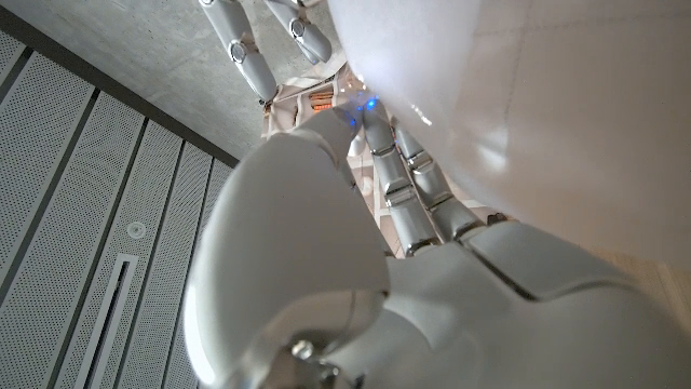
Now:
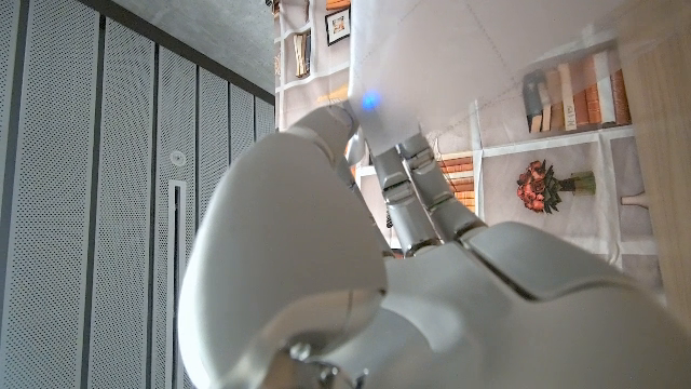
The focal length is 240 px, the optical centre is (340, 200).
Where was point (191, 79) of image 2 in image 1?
[174, 152]
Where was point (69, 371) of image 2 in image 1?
out of view
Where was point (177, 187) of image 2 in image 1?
[126, 262]
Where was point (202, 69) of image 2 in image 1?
[188, 144]
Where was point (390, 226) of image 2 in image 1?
hidden
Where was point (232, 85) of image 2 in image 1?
[216, 160]
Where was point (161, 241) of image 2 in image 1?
[84, 330]
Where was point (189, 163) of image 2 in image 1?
[148, 236]
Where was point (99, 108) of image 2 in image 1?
[60, 173]
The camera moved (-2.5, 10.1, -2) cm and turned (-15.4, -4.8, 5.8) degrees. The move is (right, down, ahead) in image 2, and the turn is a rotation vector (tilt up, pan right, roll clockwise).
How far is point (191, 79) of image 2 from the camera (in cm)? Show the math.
Same point in image 1: (174, 152)
Lens distortion: small, but non-square pixels can throw off triangulation
Depth by eye ≈ 132.2 cm
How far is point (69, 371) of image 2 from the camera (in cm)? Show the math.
Same point in image 1: out of view, so can't triangulate
Depth by eye ≈ 82.6 cm
